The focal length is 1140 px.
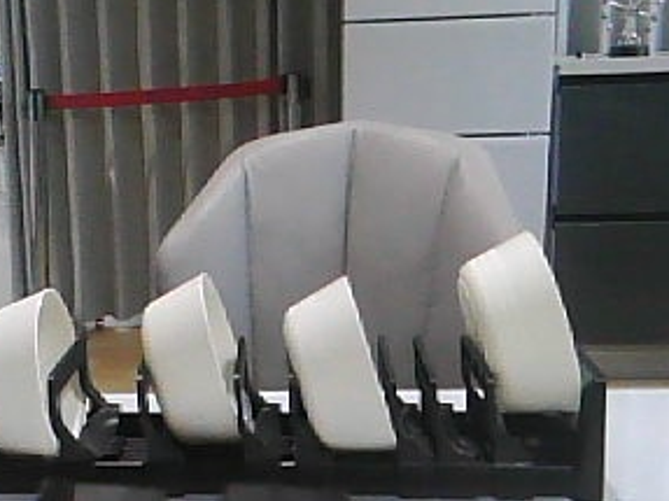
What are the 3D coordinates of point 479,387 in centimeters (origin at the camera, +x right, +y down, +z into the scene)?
(9.7, 9.4, 79.1)

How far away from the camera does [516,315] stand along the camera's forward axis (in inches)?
28.18

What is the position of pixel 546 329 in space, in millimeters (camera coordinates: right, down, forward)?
(127, 48, 711)

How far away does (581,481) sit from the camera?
2.349ft

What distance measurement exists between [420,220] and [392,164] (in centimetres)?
9.6

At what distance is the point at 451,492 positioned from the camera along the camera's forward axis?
2.353 feet

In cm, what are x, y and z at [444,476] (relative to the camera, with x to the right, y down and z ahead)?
(6.7, 14.0, 71.5)

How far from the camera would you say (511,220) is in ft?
5.060

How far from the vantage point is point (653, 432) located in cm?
85.0

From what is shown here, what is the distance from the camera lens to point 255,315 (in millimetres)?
1639

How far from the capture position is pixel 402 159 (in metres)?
1.653

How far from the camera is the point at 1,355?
0.702m

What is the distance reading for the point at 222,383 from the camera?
71.2 cm
